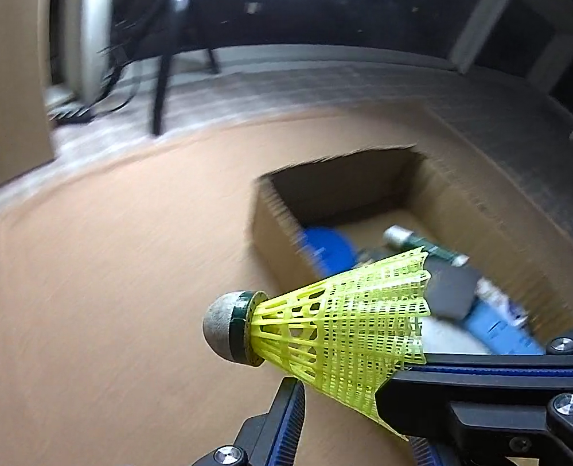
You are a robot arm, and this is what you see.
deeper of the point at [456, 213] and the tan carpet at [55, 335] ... The point at [456, 213].
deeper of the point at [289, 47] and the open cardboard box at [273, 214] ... The point at [289, 47].
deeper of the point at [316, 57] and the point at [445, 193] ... The point at [316, 57].
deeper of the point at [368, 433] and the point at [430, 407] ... The point at [368, 433].
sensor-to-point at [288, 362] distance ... 10.3cm.
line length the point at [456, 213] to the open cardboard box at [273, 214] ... 17.3cm.
